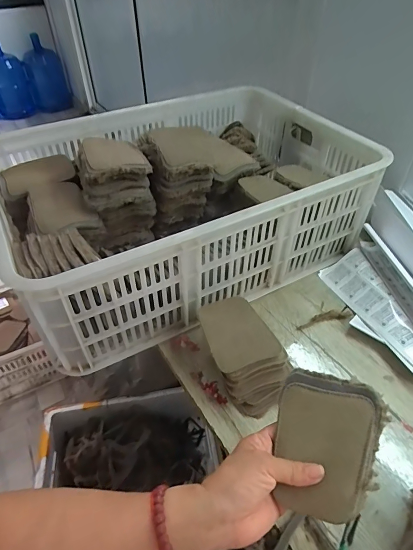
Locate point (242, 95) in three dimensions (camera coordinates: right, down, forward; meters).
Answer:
(0.085, -0.426, 0.880)

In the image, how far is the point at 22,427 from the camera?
1061mm

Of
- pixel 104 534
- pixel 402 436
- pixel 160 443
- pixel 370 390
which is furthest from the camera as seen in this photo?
pixel 160 443

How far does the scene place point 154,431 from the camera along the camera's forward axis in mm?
864

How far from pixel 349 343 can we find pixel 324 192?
0.24 m

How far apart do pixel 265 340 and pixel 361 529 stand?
0.759 ft

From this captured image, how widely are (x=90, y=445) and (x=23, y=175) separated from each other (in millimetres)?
590

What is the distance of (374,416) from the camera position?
342 mm

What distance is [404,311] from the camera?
588 mm

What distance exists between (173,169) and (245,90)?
1.371 ft

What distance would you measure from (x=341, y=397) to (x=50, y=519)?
28.4 centimetres

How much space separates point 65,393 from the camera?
1154mm

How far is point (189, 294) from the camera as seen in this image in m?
0.54

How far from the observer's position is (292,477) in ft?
1.07

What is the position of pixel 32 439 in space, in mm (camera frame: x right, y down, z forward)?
(-517, 489, 1057)

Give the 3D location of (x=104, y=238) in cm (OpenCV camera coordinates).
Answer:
(-16.8, -5.9, 60.0)

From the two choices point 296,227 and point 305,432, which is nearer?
point 305,432

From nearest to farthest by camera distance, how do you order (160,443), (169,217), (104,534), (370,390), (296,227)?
(104,534)
(370,390)
(296,227)
(169,217)
(160,443)

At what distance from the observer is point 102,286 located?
452 mm

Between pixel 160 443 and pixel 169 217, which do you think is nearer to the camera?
pixel 169 217

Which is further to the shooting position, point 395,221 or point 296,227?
point 395,221

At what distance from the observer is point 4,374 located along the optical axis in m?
1.05

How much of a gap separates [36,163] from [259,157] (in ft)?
1.49
